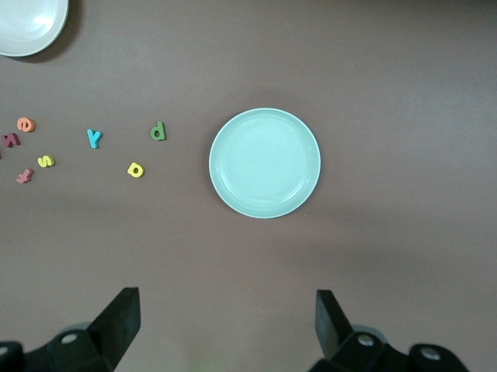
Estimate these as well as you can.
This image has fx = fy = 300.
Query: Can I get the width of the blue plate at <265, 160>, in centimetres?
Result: 19.8 centimetres.
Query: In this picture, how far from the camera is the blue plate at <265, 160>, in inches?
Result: 21.9 inches.
